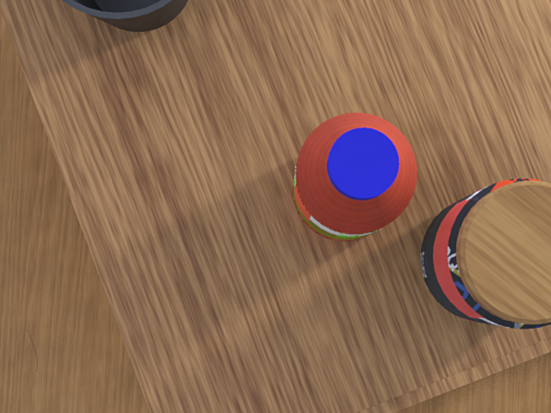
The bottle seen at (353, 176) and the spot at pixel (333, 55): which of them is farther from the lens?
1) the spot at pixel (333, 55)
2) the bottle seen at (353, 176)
1)

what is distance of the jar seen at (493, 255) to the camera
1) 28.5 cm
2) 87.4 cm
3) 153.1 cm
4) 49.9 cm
4)

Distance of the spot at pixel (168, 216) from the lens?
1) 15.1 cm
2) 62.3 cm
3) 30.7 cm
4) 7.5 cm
2)

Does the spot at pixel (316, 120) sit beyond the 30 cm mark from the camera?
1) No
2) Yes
2)

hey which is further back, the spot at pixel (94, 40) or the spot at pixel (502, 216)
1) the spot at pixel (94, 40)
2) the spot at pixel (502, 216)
1)

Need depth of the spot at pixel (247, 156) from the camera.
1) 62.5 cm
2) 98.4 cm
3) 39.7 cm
1)

